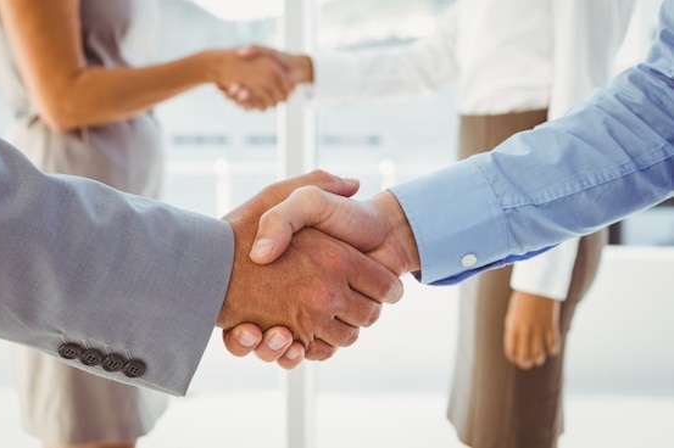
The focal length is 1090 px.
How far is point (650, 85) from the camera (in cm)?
83.3
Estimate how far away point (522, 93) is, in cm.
104.0
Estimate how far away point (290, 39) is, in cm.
114.5
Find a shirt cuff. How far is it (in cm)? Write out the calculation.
Position in the image: (455, 223)
Edges: (435, 173), (473, 274)
Size in the image = √((473 − 435)² + (274 − 173)²) = 108 px
True size ≈ 8.0 cm
Distance from the camera = focal length × true size ÷ size in the image = 1090 × 8.0 ÷ 108 = 80.7 cm
